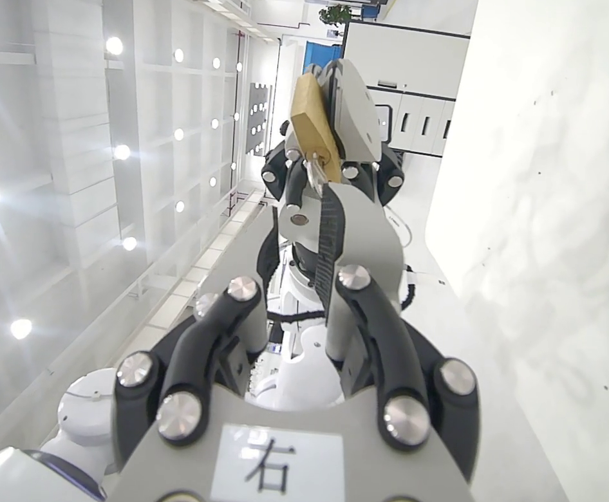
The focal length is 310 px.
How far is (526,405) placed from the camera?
1.032 ft

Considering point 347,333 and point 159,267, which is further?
point 159,267

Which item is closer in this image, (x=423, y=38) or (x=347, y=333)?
(x=347, y=333)

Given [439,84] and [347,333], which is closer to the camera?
[347,333]

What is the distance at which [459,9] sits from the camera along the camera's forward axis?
2.33m

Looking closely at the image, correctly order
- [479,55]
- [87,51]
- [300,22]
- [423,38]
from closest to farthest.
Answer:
[479,55]
[423,38]
[87,51]
[300,22]

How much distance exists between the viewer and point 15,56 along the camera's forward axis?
2.63m

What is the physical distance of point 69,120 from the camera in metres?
3.33

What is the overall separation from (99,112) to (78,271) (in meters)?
2.28

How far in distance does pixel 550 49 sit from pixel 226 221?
8116 millimetres

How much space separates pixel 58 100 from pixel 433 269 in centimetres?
435.4

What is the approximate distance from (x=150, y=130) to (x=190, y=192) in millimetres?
1868

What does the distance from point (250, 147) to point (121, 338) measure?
5215 mm

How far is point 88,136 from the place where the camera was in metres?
3.68

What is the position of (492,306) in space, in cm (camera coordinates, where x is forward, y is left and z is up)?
(39.5, -22.5, -6.5)

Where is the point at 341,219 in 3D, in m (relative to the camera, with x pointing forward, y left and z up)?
(0.118, -0.014, 0.012)

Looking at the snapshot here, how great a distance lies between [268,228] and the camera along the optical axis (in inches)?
4.94

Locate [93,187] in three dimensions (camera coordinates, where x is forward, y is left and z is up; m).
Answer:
(3.971, 2.967, 0.871)

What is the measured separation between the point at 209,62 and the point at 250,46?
1468 mm

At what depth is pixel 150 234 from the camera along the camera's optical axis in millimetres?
5476

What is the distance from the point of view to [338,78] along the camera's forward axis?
0.530ft

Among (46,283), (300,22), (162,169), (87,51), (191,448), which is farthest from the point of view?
(300,22)

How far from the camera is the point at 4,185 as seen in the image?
2.95 m
